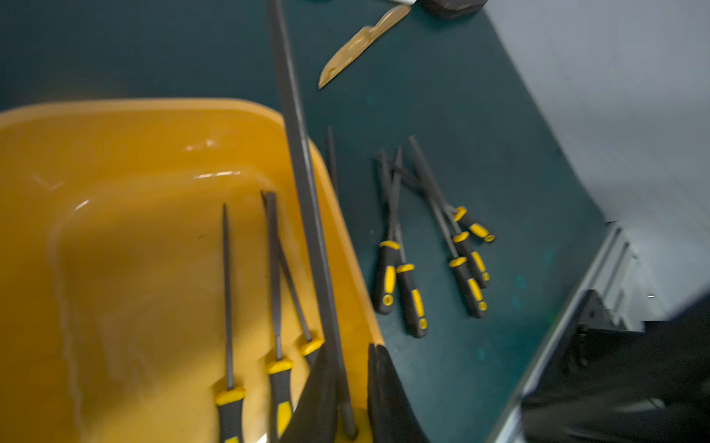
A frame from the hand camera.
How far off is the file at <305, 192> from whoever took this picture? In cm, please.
6.4

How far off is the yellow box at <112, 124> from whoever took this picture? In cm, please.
12.7

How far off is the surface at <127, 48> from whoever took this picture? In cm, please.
19.1

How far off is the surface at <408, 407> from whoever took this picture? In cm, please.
6.5

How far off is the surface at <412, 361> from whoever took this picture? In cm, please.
22.8

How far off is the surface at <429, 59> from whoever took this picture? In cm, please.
36.1

